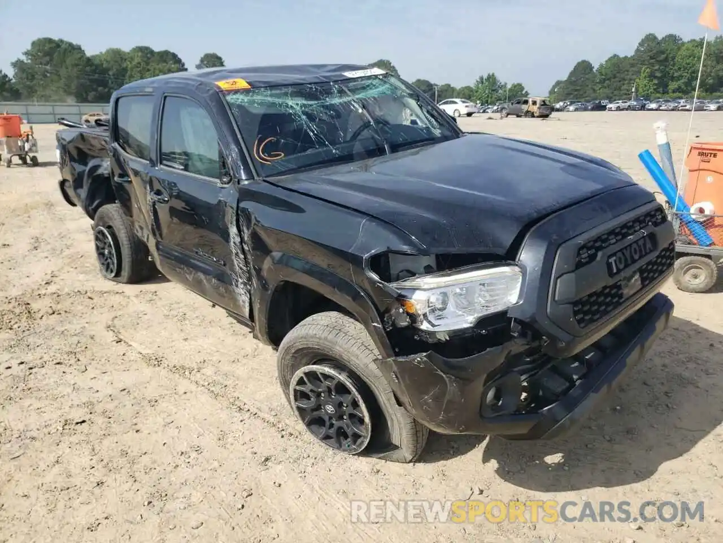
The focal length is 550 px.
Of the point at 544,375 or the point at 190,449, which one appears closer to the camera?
the point at 544,375

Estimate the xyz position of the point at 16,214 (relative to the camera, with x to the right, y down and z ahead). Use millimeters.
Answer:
(-5771, -948, 9258)

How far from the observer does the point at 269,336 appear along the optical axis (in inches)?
130

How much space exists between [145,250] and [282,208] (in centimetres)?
320

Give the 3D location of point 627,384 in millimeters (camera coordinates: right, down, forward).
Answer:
(1715, 726, 3568)

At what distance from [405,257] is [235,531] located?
1.51 meters

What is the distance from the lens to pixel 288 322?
331 centimetres

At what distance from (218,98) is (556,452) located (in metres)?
2.88

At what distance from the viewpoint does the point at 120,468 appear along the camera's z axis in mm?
3053

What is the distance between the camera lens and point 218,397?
3.71m

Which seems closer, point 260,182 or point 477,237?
point 477,237

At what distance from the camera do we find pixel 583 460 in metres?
2.94

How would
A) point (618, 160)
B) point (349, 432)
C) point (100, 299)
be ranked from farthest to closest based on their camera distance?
point (618, 160)
point (100, 299)
point (349, 432)

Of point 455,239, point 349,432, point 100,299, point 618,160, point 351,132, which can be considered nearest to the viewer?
point 455,239

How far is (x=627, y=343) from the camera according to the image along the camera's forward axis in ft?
9.39

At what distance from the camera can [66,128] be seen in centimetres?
712

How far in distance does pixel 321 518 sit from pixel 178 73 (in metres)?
3.23

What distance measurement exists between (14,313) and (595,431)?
16.4ft

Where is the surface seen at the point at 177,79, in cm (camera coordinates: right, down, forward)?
(-131, -137, 396)

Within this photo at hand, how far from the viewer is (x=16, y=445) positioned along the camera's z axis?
10.8 ft

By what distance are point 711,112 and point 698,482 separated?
4825cm

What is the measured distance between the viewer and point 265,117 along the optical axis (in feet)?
11.4

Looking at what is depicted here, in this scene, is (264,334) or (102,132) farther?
(102,132)
